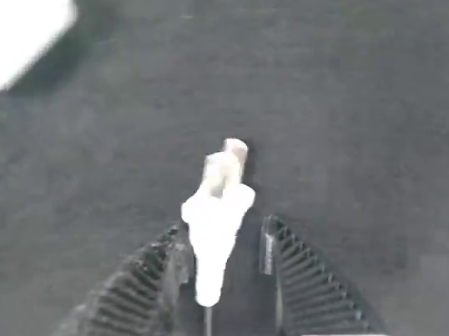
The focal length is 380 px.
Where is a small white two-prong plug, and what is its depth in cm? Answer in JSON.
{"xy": [215, 208], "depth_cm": 10.9}
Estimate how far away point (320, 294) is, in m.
0.095
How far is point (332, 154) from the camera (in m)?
0.121
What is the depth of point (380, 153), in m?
0.124
